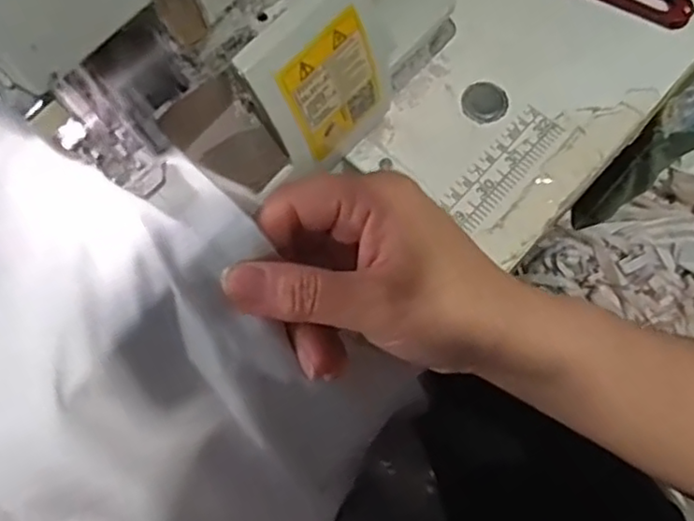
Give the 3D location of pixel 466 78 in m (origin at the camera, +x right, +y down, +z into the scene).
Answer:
(0.070, -0.108, 0.380)

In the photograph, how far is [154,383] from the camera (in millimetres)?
244

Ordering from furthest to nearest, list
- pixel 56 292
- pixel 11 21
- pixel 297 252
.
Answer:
pixel 297 252 → pixel 56 292 → pixel 11 21

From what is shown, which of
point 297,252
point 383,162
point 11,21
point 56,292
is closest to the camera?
point 11,21

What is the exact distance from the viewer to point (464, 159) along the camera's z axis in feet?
1.20

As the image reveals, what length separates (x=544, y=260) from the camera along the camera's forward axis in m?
0.76

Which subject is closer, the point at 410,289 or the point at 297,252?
the point at 410,289

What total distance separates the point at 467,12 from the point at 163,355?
27.9cm

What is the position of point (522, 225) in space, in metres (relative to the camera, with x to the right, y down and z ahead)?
(0.096, -0.019, 0.350)

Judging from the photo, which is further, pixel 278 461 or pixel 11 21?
pixel 278 461

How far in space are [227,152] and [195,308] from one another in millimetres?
82

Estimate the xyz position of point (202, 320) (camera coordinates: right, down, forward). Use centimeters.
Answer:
(-5.3, 2.2, 23.9)

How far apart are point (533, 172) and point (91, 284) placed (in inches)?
9.48

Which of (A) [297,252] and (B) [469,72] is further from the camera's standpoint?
(B) [469,72]

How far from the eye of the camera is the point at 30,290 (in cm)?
23.5

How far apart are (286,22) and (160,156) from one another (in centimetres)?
7.9

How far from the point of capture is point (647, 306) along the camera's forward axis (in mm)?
700

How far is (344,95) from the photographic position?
1.011ft

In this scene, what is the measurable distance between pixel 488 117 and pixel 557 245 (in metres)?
0.41

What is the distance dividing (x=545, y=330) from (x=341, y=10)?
162mm

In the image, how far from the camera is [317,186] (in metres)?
0.25

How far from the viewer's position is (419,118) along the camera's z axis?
37.5cm

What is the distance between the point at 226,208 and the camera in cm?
24.5
